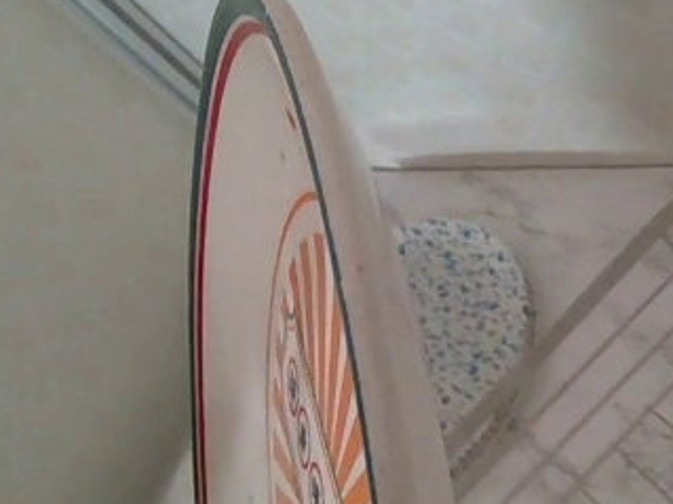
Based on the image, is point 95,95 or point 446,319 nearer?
point 446,319

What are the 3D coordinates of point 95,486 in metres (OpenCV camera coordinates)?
(-0.221, 0.219, 0.789)

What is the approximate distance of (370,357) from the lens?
0.218ft

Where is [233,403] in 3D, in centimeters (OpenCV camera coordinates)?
(-2.5, 3.8, 20.7)

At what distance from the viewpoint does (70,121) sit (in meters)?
0.767

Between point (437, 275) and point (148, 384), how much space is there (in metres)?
0.331

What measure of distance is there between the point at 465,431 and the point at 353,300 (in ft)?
1.615

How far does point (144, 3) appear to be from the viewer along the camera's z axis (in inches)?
29.66

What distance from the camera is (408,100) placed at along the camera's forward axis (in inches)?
26.41

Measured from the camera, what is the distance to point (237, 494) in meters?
0.208

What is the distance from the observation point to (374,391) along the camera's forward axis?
66 millimetres

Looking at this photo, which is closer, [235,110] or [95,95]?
[235,110]

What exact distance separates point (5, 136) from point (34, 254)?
0.328 feet

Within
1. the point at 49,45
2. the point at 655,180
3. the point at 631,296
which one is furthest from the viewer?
the point at 49,45

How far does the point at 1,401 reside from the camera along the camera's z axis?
0.734 meters

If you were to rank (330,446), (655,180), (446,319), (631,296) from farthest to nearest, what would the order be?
(446,319) > (655,180) > (631,296) > (330,446)

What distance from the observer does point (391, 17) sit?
58.3cm

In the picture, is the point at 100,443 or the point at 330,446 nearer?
the point at 330,446

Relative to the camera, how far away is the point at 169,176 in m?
0.828

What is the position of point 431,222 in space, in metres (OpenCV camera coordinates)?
(0.078, -0.023, 0.674)

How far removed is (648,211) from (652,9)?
0.521ft

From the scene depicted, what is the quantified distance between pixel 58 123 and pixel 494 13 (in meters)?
0.412

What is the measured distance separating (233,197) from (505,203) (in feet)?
1.669
